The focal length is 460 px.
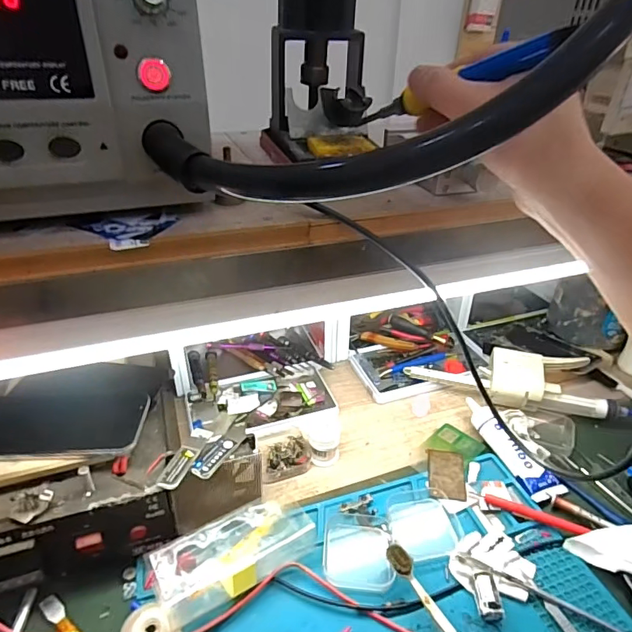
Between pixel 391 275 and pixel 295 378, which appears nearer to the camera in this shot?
pixel 391 275

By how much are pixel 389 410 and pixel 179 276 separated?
14.53 inches

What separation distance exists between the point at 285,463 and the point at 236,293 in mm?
244

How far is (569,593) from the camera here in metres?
0.392

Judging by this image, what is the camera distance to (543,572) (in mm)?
408

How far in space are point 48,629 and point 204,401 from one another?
27.0 cm

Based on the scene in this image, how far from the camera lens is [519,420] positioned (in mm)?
542

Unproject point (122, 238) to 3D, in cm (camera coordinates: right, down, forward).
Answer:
(-11.5, -4.6, 27.3)

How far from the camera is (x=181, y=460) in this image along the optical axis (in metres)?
0.395

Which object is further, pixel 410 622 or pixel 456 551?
pixel 456 551

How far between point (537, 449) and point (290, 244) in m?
0.376

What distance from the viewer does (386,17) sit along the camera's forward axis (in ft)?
4.150

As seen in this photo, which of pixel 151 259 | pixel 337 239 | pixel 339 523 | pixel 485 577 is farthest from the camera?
pixel 339 523

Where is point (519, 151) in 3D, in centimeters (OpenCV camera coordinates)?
(11.3, -9.2, 25.7)

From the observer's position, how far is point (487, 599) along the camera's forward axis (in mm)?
371

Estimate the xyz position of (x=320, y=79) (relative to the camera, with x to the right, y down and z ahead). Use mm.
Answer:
(4, -223, 435)

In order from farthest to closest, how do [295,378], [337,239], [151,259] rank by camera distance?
[295,378] → [337,239] → [151,259]

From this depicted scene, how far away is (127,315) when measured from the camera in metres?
0.299

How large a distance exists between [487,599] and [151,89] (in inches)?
17.18

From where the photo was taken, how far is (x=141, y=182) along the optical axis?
281 millimetres

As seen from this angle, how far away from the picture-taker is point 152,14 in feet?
0.798

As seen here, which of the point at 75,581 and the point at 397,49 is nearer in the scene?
the point at 75,581

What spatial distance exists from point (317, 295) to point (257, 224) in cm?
7.4
